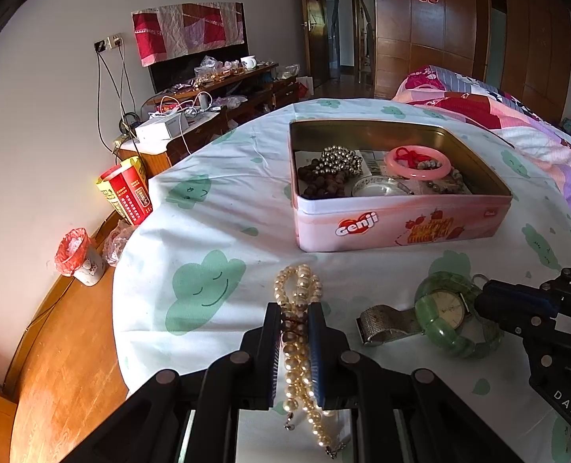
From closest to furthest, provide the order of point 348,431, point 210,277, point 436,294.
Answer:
point 348,431 < point 436,294 < point 210,277

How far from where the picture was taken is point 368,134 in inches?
10.16

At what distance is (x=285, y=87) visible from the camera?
5.371 feet

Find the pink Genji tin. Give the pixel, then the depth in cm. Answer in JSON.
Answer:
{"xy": [400, 221], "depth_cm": 15.5}

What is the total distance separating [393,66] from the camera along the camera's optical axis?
2193mm

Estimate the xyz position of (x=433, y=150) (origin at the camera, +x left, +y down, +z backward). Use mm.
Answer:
(-177, -101, -243)

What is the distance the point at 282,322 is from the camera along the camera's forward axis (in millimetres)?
116

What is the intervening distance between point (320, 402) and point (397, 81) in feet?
10.53

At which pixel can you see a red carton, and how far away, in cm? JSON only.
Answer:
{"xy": [125, 190], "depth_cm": 98.3}

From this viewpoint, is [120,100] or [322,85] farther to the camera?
[322,85]

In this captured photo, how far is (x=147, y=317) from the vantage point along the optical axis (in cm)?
13.8

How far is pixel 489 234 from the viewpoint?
0.540 feet

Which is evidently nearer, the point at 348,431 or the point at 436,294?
the point at 348,431

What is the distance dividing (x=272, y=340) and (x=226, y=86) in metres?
1.58

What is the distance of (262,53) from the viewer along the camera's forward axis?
178.8 cm

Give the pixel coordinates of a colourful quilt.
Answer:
(527,121)

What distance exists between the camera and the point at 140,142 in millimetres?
954

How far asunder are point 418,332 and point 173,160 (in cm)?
109.0

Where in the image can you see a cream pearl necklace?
(297,283)

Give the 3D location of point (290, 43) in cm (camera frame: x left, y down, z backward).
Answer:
(-4.0, -211.0, -212.2)

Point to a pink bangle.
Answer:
(418,162)

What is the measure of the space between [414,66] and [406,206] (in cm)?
303.6

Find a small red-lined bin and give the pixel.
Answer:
(78,257)
